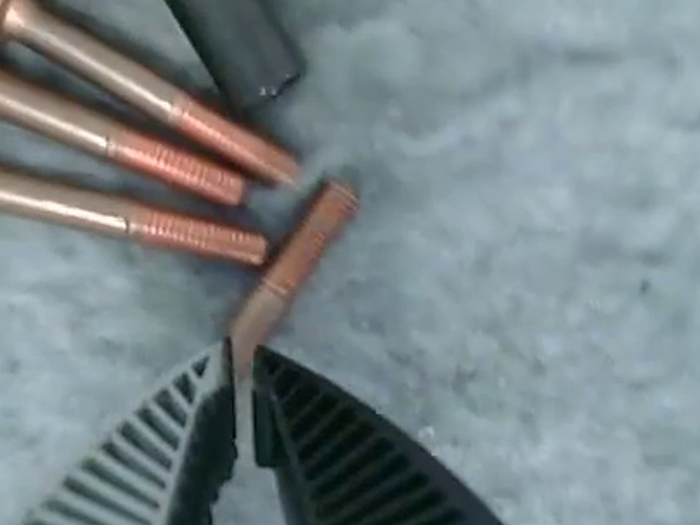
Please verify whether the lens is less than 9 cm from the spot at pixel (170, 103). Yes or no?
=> no
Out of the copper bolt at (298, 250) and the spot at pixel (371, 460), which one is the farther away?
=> the copper bolt at (298, 250)
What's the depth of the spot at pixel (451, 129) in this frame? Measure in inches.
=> 6.8 in
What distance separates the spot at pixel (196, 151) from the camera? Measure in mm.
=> 161 mm
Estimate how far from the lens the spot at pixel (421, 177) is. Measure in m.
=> 0.170 m
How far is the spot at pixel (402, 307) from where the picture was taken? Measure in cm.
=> 16.9 cm
